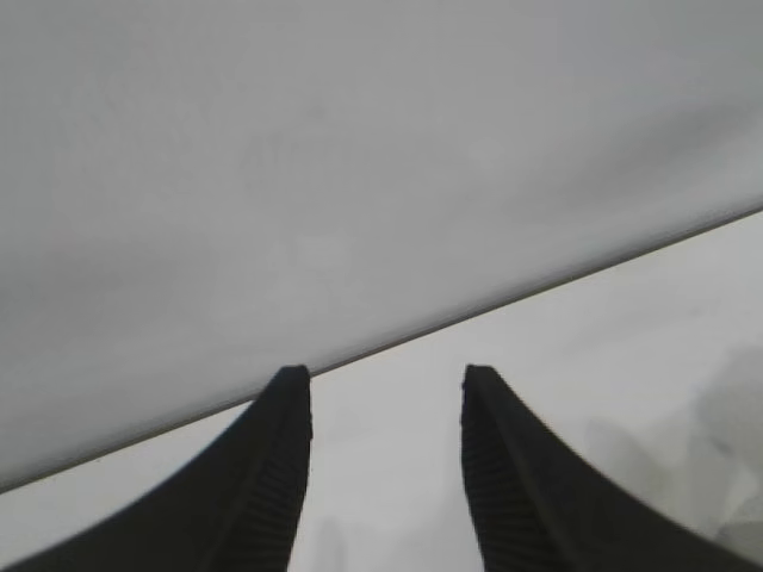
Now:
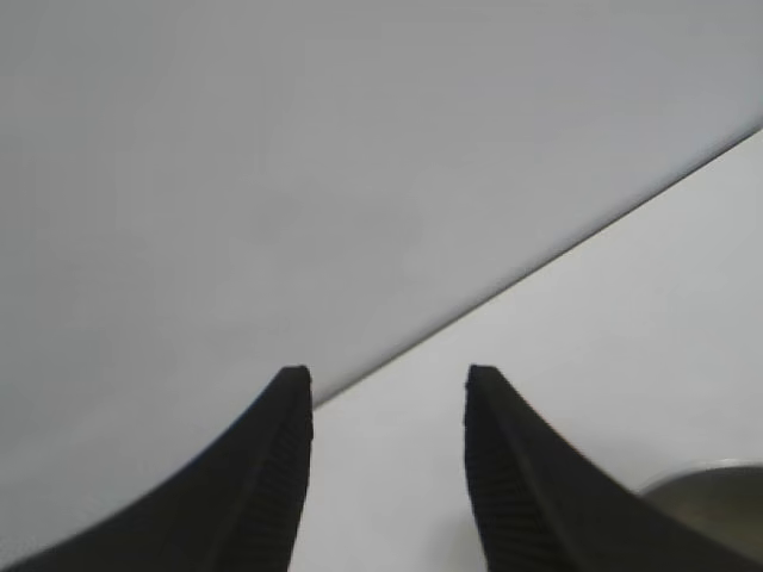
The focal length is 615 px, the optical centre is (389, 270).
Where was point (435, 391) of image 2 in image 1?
[533, 362]
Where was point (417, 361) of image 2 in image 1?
[515, 322]
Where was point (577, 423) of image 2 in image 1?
[705, 440]
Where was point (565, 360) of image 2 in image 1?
[697, 360]
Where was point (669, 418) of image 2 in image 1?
out of view
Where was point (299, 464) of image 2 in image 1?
on the gripper
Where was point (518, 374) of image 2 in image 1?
[636, 365]
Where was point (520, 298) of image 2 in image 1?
[647, 275]
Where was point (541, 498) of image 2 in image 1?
on the gripper
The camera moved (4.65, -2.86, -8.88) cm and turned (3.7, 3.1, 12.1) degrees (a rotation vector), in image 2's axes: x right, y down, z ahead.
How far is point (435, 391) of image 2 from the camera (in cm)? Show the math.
In image 1: (533, 362)
Lens distortion: small
With the camera's turn undone = (533, 362) rotated by (-3.7, -3.1, -12.1) degrees = (520, 373)
Disparity in x = 520 − 435 = 85 px
Pixels from centre = 520 − 389 = 131 px
Depth = (focal length × move right − pixels from centre × move ahead) / disparity = (615 × 4.65 − 131 × (-8.88)) / 85 = (2859.75 − (-1163.28)) / 85 = 4023.03 / 85 = 47.3 cm
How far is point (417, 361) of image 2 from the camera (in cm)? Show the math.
In image 1: (515, 322)
Lens distortion: small
With the camera's turn undone = (515, 322) rotated by (-3.7, -3.1, -12.1) degrees = (494, 337)
Disparity in x = 494 − 417 = 77 px
Pixels from centre = 494 − 389 = 105 px
Depth = (focal length × move right − pixels from centre × move ahead) / disparity = (615 × 4.65 − 105 × (-8.88)) / 77 = (2859.75 − (-932.4)) / 77 = 3792.15 / 77 = 49.2 cm
